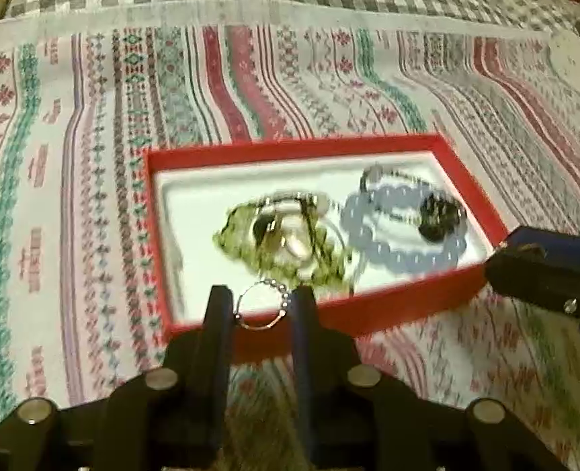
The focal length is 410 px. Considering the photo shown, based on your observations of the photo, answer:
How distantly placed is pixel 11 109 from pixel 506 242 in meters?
0.350

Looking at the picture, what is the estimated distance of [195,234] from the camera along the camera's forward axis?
0.189 m

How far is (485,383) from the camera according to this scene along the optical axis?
208 mm

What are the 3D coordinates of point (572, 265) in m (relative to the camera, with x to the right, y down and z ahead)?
(0.101, 0.013, 0.123)

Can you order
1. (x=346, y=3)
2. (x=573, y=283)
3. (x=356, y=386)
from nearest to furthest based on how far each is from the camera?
1. (x=356, y=386)
2. (x=573, y=283)
3. (x=346, y=3)

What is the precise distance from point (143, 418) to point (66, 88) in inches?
11.86

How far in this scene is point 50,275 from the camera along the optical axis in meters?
0.189

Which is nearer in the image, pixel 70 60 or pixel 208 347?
pixel 208 347

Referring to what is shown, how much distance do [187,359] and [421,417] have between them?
52 millimetres

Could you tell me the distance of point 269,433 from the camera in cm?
17.4

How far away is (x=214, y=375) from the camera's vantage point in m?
0.085

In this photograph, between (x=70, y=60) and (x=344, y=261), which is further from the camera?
(x=70, y=60)

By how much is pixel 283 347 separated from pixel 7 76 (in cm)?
29.8

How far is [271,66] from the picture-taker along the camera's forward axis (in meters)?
0.343

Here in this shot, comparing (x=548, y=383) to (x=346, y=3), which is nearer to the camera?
(x=548, y=383)

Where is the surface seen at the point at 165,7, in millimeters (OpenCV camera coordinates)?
(-106, -196, 307)

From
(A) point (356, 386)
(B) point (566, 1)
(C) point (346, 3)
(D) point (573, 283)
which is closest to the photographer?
(A) point (356, 386)

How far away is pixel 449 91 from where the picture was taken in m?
0.359

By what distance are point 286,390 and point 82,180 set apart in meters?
0.168

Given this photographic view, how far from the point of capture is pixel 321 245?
19.6 centimetres

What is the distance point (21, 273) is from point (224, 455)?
0.452 feet

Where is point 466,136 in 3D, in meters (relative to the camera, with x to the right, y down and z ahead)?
(0.152, -0.081, 0.326)

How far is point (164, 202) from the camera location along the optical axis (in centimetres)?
19.2
